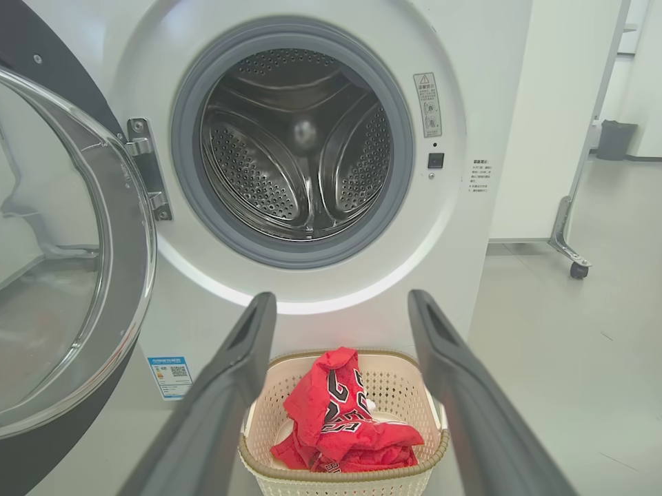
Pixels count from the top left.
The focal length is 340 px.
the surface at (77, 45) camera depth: 37.2 cm
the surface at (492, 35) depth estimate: 38.6 cm
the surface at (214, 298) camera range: 52.3 cm
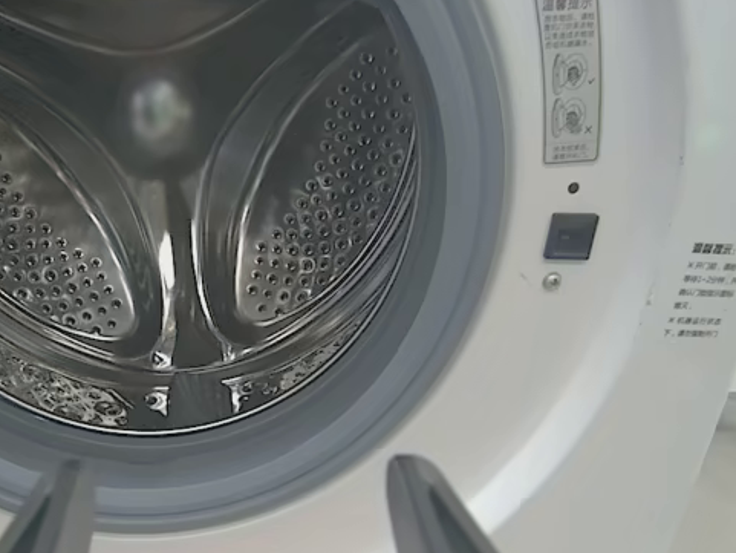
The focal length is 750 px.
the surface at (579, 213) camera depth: 33.6 cm
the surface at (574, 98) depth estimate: 32.0 cm
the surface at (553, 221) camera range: 33.6 cm
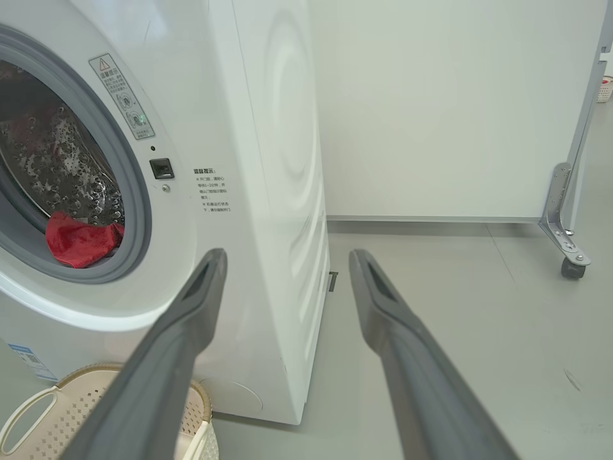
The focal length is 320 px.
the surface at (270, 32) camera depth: 35.9 cm
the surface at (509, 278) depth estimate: 80.0 cm
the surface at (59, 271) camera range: 41.5 cm
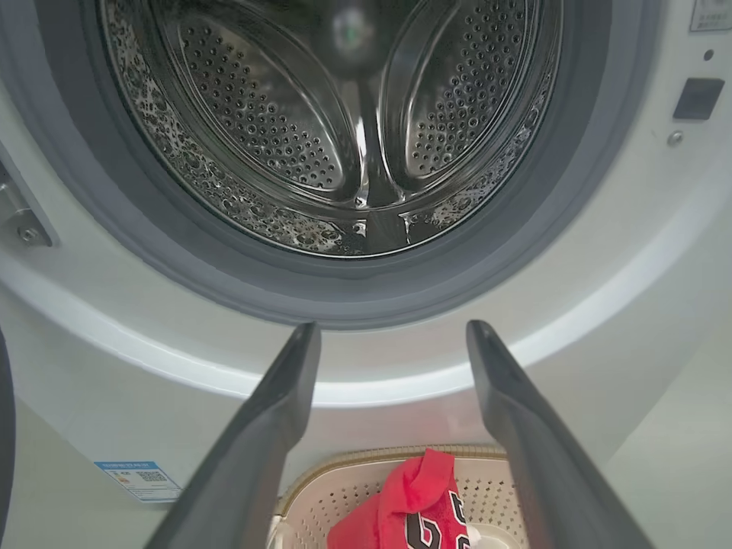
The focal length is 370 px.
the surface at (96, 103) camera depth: 21.3 cm
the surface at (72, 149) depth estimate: 19.8 cm
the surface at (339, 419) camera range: 32.8 cm
